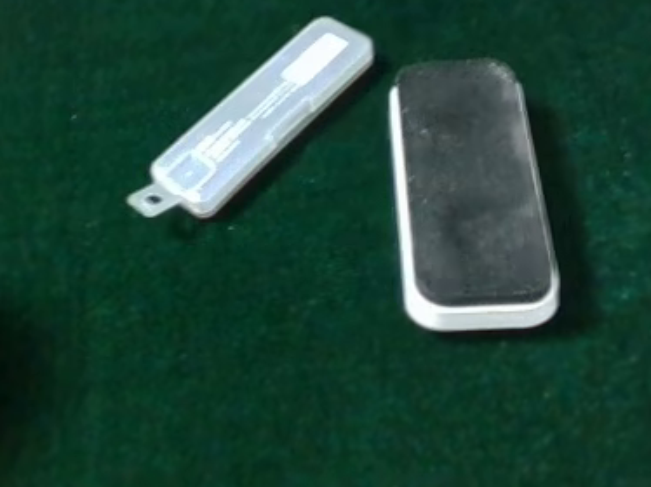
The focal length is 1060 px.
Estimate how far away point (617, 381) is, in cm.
41.5
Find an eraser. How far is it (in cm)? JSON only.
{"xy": [476, 186], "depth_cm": 44.4}
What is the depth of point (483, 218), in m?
0.43
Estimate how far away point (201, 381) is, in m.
0.43
